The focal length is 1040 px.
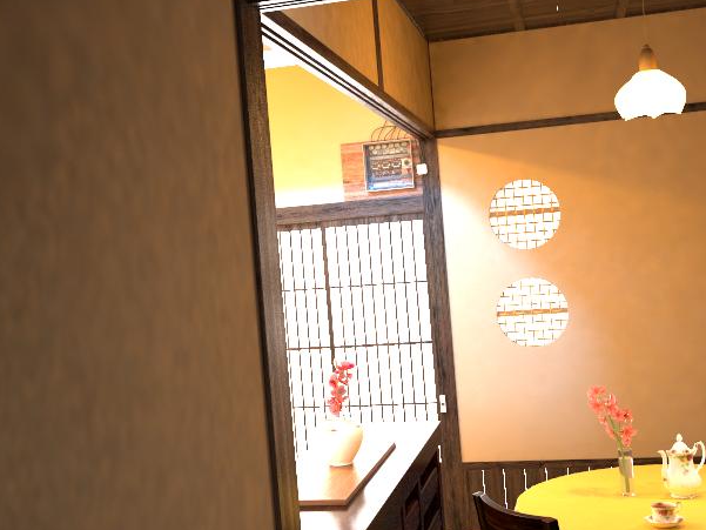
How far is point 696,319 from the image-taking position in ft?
20.3

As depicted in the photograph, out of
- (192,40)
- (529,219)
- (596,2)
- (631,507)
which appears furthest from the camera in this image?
(529,219)

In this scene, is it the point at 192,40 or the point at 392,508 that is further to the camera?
the point at 392,508

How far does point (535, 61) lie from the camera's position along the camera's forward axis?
6.32 m

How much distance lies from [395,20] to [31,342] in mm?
3994

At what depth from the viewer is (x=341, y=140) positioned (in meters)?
6.57

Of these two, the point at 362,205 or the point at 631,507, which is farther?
the point at 362,205

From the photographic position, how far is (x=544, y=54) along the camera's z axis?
6313mm

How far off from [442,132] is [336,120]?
67cm

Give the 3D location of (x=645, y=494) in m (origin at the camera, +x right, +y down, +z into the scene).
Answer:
(1.21, 0.95, 4.39)

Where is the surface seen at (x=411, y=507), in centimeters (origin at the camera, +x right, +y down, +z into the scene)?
(23, 94, 406)

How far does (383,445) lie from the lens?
4.26 metres

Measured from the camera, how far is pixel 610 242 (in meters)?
6.27

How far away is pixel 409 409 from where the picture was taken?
27.3 feet

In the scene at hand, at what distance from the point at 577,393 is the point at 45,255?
5.18 meters

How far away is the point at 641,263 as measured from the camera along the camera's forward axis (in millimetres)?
6235

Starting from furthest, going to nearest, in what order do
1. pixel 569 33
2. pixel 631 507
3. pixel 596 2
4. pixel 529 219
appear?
pixel 529 219, pixel 569 33, pixel 596 2, pixel 631 507

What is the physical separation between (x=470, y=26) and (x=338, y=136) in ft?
3.51

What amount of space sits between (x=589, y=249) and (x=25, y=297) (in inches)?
204

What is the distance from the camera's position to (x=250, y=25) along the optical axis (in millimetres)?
2648

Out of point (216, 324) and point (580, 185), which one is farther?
point (580, 185)

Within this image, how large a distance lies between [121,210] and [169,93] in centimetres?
37

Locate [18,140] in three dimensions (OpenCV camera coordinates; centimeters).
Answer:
(-48, -18, 148)
